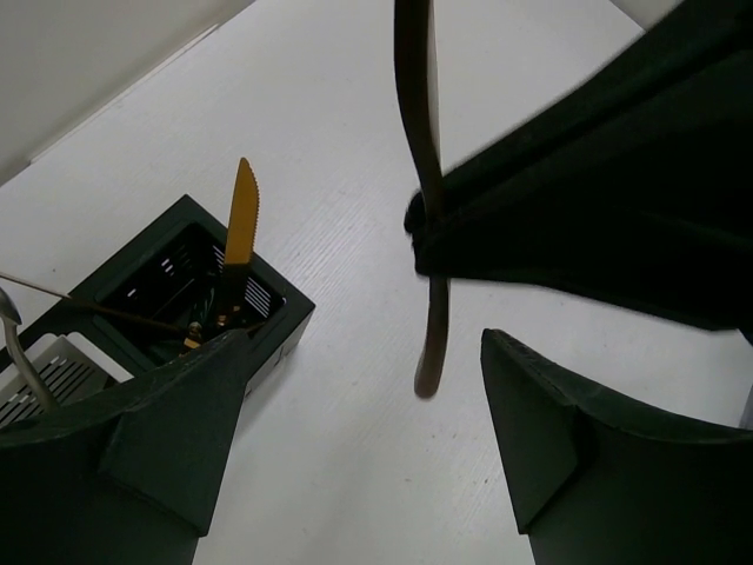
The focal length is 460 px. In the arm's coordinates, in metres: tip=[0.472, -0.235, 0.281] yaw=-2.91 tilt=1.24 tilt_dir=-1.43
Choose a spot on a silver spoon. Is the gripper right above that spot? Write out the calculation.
Silver spoon: pixel (8, 312)
Spot straight below the gripper: (361, 339)
Offset right in the picture ≈ -0.142 m
Offset up in the picture ≈ 0.024 m
Picture right, in the arm's axes = (cos(yaw), sin(yaw)) = (cos(-2.91), sin(-2.91)) = (-0.973, -0.230)
Picture up, in the arm's axes = (-sin(yaw), cos(yaw)) = (0.230, -0.973)
Move = offset right * picture right + offset up * picture up = -0.142 * (-0.973, -0.230) + 0.024 * (0.230, -0.973) = (0.144, 0.009) m
Target = tip + move = (0.472, -0.235) + (0.144, 0.009) = (0.616, -0.226) m
Distance to move = sqrt(0.144^2 + 0.009^2) = 0.144 m
Lined up (within 0.02 m)? 0.144 >= 0.02, so no
